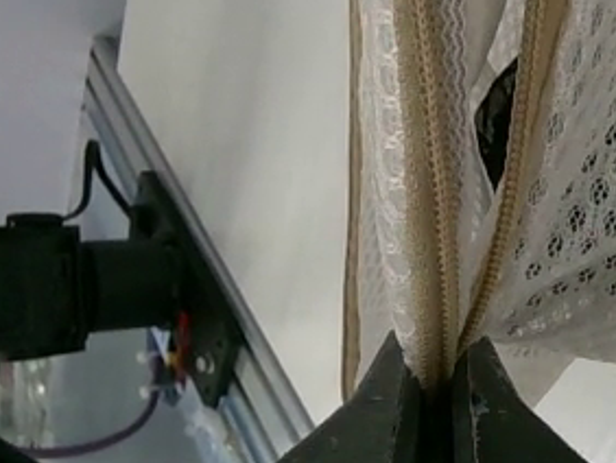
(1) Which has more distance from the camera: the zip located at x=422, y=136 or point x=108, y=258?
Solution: point x=108, y=258
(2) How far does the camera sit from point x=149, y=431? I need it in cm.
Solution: approx. 71.6 centimeters
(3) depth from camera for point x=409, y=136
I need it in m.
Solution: approx. 0.114 meters
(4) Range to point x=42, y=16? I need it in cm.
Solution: approx. 80.6 centimeters
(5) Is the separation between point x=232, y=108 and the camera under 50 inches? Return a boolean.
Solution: true
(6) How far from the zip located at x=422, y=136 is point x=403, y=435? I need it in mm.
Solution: approx. 40 millimeters
